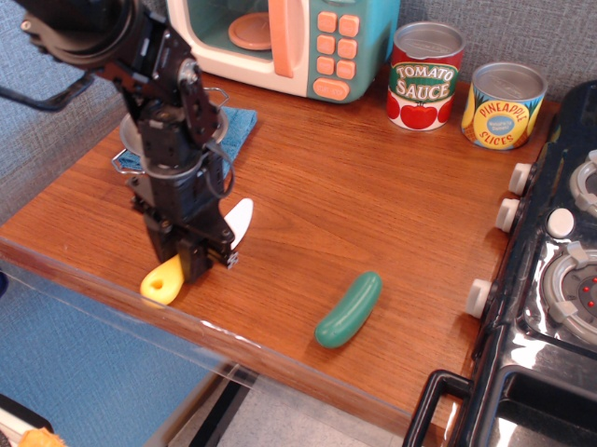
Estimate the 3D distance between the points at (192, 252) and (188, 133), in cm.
8.9
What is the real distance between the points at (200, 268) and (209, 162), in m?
0.091
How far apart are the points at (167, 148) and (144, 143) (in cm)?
1.6
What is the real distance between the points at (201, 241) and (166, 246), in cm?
4.3
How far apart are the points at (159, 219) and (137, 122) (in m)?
0.084
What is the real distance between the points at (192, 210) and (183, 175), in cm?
3.9
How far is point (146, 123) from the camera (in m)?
0.350
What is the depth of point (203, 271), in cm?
44.3
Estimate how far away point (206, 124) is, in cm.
36.6
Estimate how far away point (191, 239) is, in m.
0.405
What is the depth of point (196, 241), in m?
0.403
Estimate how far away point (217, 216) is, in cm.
40.3
